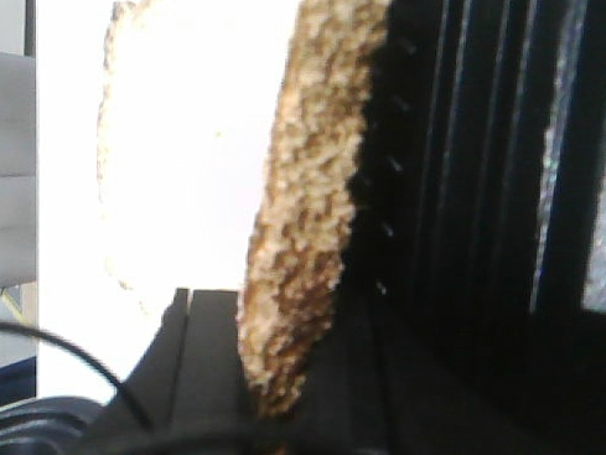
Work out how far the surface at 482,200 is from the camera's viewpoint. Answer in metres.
About 0.109 metres.

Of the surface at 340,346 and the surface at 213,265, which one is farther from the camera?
The surface at 213,265.

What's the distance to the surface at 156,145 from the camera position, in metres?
About 0.147 metres.

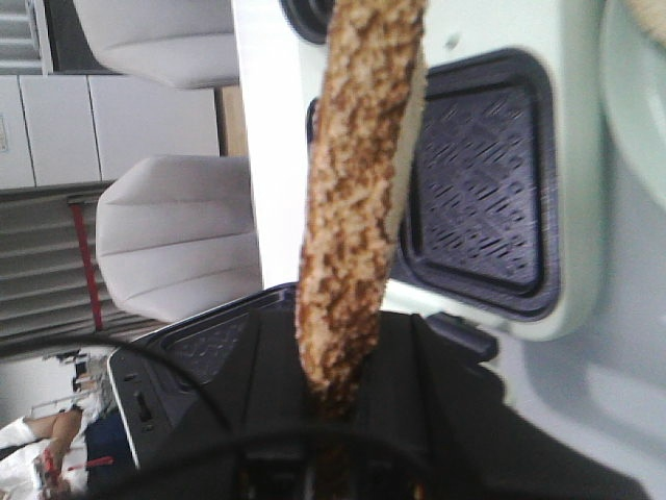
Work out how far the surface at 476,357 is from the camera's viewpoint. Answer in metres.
About 0.263 metres.

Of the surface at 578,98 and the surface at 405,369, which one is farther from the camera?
The surface at 578,98.

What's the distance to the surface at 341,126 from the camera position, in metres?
About 0.081 metres.

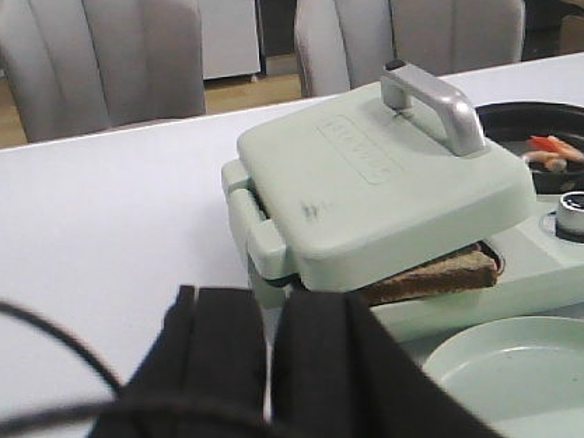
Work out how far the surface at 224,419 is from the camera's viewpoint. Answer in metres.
About 0.081 metres.

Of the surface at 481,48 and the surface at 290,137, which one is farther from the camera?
The surface at 481,48.

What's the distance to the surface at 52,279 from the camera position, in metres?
About 0.612 metres.

